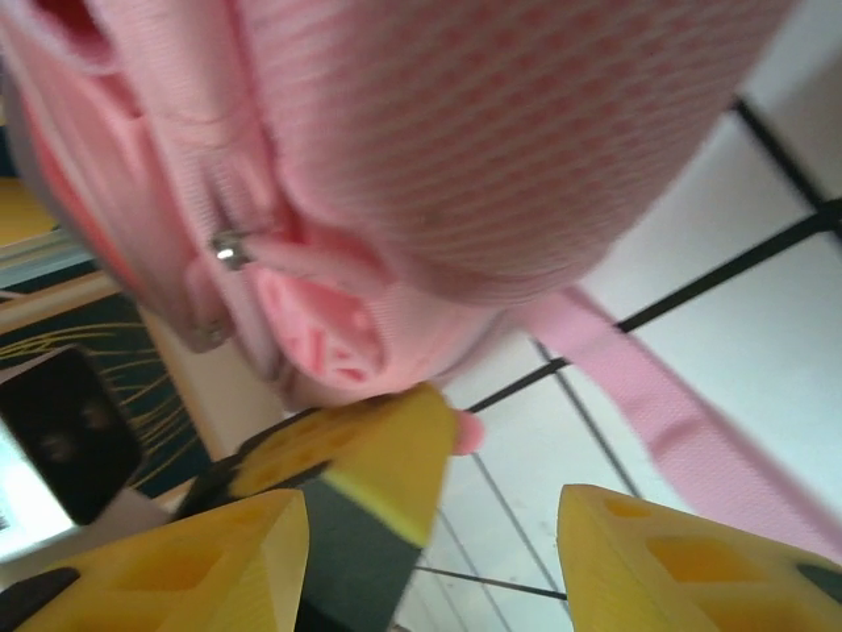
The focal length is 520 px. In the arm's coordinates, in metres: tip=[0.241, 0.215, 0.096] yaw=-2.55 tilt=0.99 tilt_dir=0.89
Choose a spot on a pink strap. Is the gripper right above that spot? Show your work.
Pink strap: at (732, 483)
Where the gripper would land: (706, 330)
Error right in the picture ≈ 0.022 m
Error up in the picture ≈ -0.040 m
Picture right, in the arm's axes = (cos(yaw), sin(yaw)) = (cos(-2.55), sin(-2.55)) = (-0.830, -0.558)
Picture up, in the arm's axes = (-sin(yaw), cos(yaw)) = (0.558, -0.830)
Move = error right × picture right + error up × picture up = 0.022 × (-0.830, -0.558) + (-0.040) × (0.558, -0.830) = (-0.041, 0.021) m
Target = tip + move = (0.241, 0.215) + (-0.041, 0.021) = (0.200, 0.236) m
Distance to move = √((-0.041)² + 0.021²) = 0.046 m
Lined up (within 0.02 m)? 0.046 ≥ 0.02, so no
